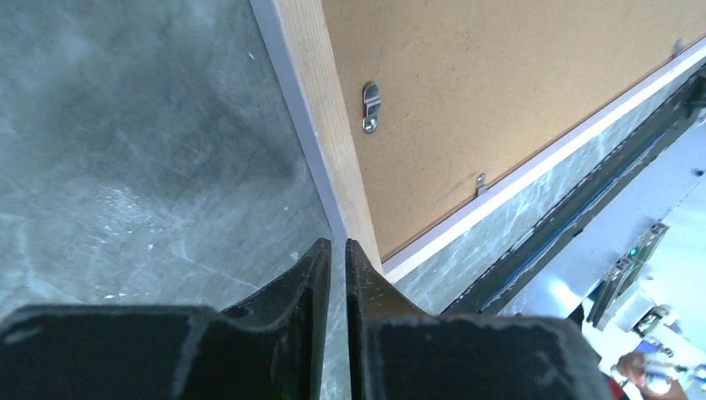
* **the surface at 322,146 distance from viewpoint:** 0.150 metres
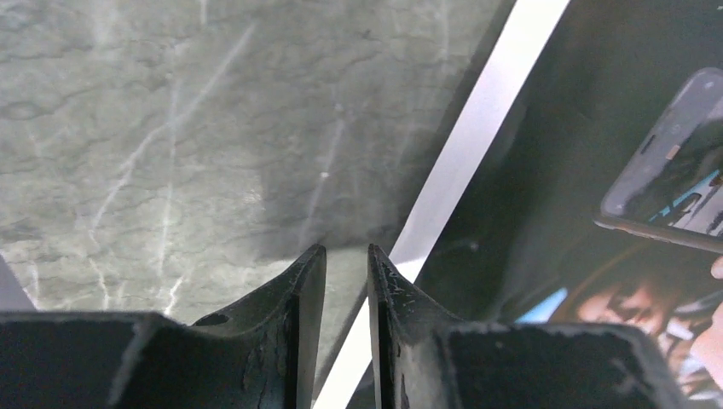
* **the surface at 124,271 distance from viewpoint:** 0.147 metres
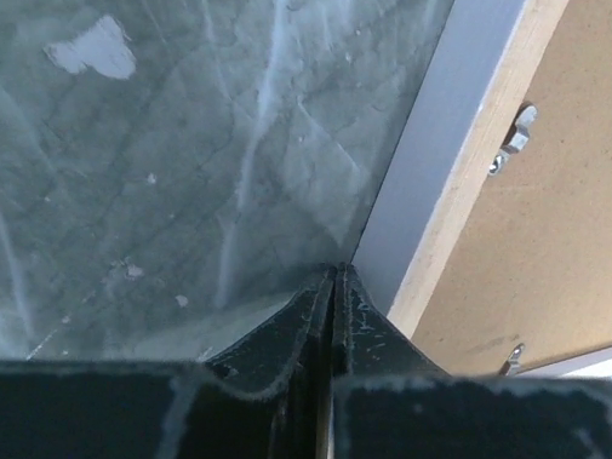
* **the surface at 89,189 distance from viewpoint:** 0.106 metres
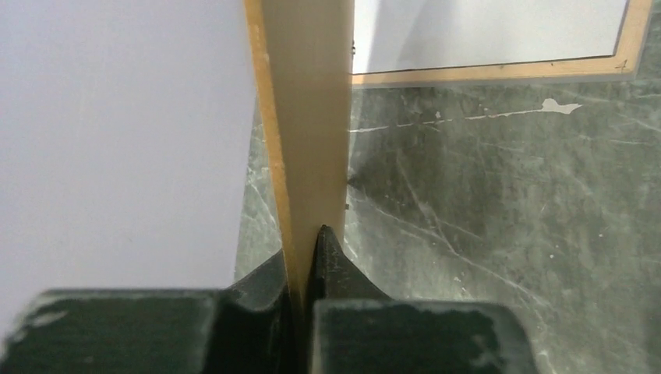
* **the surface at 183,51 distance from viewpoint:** 0.643 metres
